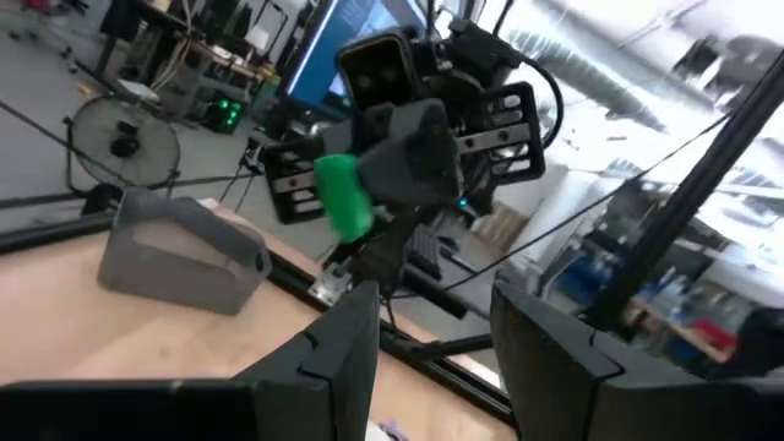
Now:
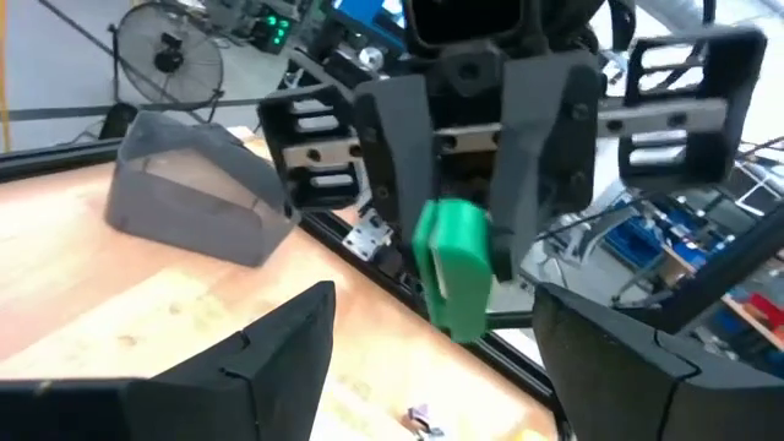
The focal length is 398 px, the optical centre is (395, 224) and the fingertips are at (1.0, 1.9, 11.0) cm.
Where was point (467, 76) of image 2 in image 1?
[378, 122]
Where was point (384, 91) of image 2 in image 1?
[329, 135]
